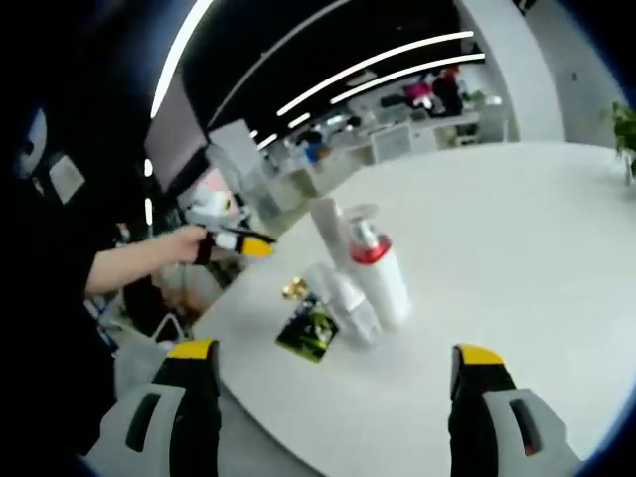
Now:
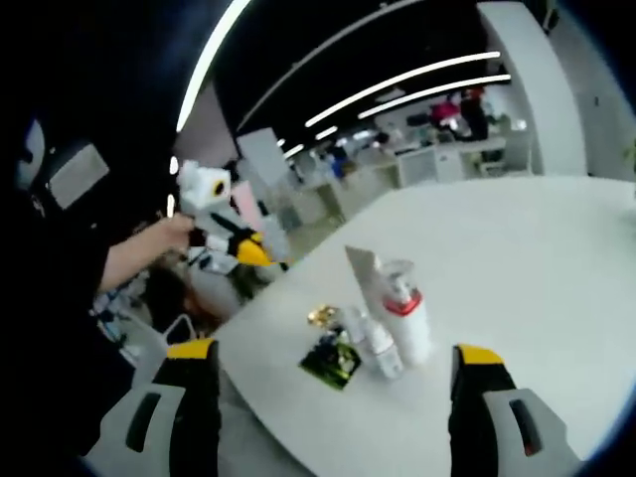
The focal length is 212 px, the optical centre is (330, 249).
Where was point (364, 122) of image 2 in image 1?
[336, 107]
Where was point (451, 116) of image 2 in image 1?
[425, 95]
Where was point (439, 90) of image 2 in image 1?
[412, 71]
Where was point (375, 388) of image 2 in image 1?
[354, 355]
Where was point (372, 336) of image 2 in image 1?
[341, 291]
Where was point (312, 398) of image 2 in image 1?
[290, 374]
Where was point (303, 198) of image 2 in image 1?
[279, 185]
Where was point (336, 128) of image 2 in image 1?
[308, 115]
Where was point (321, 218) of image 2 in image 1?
[298, 203]
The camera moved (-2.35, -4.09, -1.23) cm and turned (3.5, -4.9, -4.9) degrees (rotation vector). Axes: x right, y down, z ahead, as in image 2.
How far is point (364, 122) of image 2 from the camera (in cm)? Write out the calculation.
Same point in image 1: (336, 107)
Lens distortion: too large to triangulate
Depth by eye ≈ 445.8 cm
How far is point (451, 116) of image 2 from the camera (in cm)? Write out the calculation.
Same point in image 1: (425, 95)
Lens distortion: too large to triangulate
Depth by eye ≈ 338.0 cm
